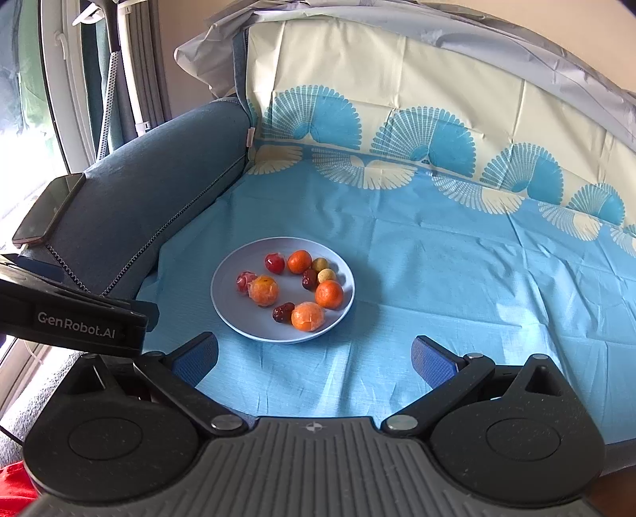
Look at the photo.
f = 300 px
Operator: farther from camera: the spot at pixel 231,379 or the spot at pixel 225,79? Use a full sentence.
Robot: Of the spot at pixel 231,379 and the spot at pixel 225,79, the one with the larger depth is the spot at pixel 225,79.
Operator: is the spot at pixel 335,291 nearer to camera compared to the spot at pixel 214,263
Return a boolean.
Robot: true
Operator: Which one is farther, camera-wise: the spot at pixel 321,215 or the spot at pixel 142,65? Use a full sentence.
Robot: Comparing the spot at pixel 321,215 with the spot at pixel 142,65, the object at greater depth is the spot at pixel 142,65.
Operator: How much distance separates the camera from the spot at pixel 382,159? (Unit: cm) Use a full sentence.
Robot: Relative to the camera, the spot at pixel 382,159 sits at a depth of 70.0 cm.
